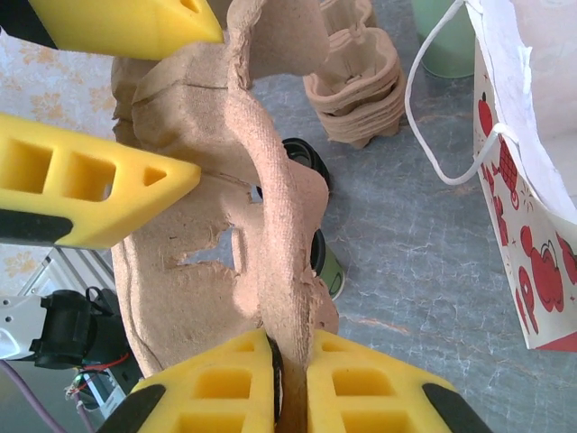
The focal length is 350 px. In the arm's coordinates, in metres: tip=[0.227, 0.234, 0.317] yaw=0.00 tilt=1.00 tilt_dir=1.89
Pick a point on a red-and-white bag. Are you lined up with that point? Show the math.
Red-and-white bag: at (545, 272)
Where the gripper would land if it went straight down: (434, 380)
Error right in the picture ≈ 0.092 m
Error up in the picture ≈ 0.055 m
Picture right, in the arm's axes = (cos(yaw), sin(yaw)) = (cos(0.00), sin(0.00)) = (1.000, 0.000)
Picture up, in the arm's axes = (-sin(yaw), cos(yaw)) = (0.000, 1.000)
Move = error right × picture right + error up × picture up = 0.092 × (1.000, 0.000) + 0.055 × (0.000, 1.000) = (0.092, 0.055) m
New position = tip + move = (0.227, 0.234) + (0.092, 0.055) = (0.319, 0.289) m
Length of the move = √(0.092² + 0.055²) = 0.107 m
Lined up (within 0.02 m)? 0.107 ≥ 0.02, so no
